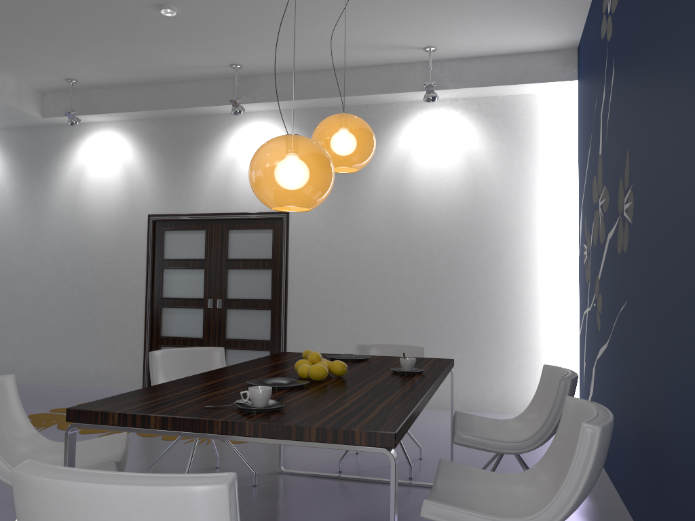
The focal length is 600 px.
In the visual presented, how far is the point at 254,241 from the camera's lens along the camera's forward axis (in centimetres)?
676

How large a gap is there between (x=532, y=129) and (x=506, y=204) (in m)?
0.79

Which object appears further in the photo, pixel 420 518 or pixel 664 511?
pixel 420 518

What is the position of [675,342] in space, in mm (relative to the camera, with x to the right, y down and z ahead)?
(1305, 328, 2394)

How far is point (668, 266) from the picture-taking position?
2.49 m

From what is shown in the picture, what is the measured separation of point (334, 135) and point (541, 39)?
3236 millimetres

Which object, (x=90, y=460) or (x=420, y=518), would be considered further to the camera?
(x=420, y=518)

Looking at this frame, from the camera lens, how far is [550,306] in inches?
232

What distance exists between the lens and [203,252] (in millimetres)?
6913

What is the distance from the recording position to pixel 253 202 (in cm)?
675

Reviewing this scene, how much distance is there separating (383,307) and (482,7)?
301 centimetres

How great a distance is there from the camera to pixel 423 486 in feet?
12.1

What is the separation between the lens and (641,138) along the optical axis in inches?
118

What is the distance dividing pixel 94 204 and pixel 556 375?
19.6ft

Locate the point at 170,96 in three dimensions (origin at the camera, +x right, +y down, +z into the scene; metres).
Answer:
(-1.99, -1.84, 6.75)

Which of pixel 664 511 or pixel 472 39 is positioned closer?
pixel 664 511

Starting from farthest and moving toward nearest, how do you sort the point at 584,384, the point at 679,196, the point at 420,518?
the point at 584,384
the point at 420,518
the point at 679,196

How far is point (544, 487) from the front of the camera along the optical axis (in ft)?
7.07

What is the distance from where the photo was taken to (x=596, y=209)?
4.50 meters

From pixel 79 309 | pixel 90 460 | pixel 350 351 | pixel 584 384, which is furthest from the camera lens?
pixel 79 309

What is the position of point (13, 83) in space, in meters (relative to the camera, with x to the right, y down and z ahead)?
(-3.75, -1.99, 6.77)

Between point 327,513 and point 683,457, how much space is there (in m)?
1.78

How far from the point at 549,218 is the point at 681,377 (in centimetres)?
378
